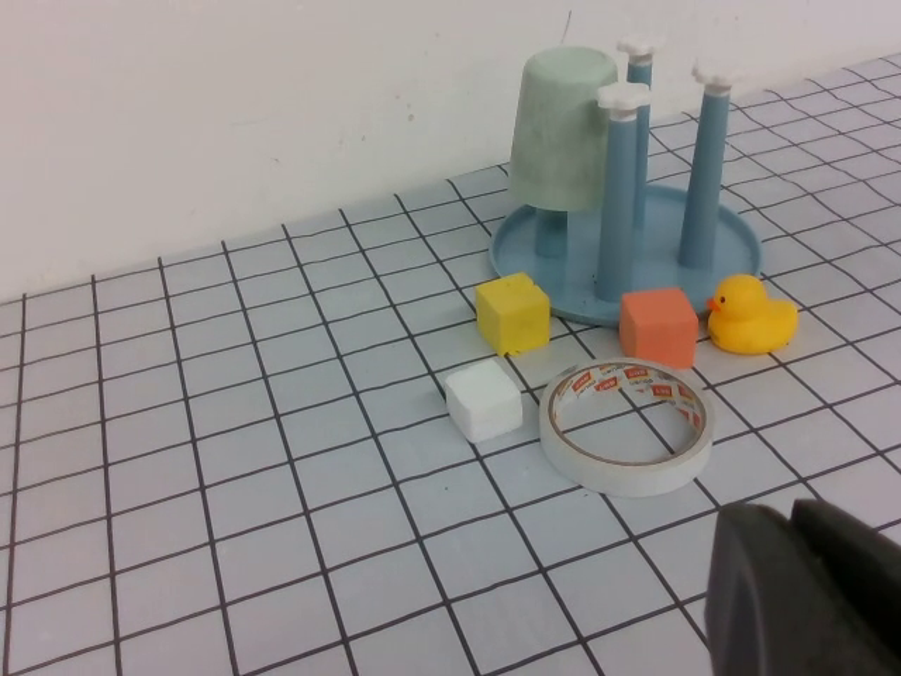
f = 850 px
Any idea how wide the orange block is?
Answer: 0.042m
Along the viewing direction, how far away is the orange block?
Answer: 0.455m
